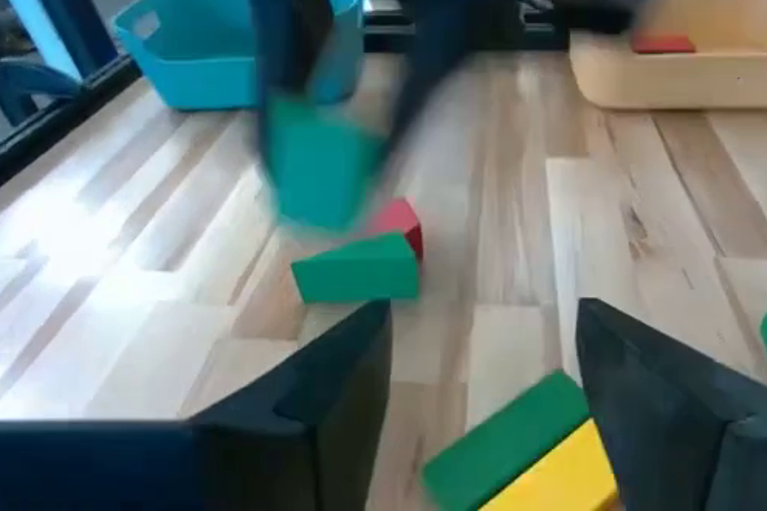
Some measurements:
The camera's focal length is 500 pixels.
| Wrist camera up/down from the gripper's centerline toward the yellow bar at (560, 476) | down |
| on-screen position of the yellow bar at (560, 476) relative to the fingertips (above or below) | below |
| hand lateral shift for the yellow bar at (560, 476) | right: 1.3 in |
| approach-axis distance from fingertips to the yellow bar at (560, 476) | 1.9 in |
